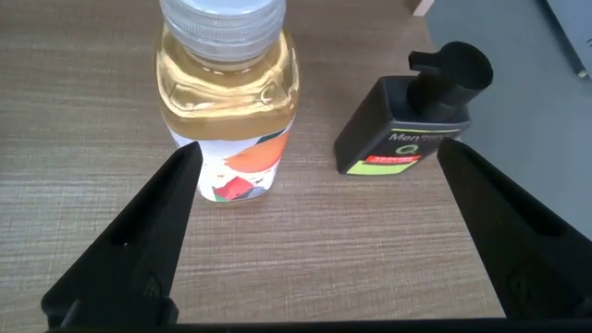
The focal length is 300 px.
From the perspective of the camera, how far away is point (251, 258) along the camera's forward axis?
0.770 feet

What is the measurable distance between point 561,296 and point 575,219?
154.0 cm

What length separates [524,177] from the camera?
1.198 meters

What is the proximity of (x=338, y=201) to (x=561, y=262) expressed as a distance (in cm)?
19.9

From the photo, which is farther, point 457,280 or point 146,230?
point 457,280

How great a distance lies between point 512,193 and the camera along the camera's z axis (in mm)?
88

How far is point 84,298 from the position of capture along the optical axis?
0.203ft

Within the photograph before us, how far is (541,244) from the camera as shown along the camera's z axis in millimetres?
74

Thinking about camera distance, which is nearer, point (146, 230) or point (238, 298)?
point (146, 230)

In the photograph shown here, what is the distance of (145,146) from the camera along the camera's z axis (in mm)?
248

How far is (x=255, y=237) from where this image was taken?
0.241 meters

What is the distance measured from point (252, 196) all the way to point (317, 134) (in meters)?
0.091

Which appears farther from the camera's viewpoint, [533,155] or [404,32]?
[533,155]

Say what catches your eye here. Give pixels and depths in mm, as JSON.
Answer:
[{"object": "black pump bottle", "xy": [406, 120], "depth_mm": 183}]

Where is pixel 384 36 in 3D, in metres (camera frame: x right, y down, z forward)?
(0.104, -0.148, 0.346)

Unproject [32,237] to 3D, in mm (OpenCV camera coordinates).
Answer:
(-182, 51, 206)

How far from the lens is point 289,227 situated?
0.250 meters

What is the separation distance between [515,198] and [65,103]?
0.304 m
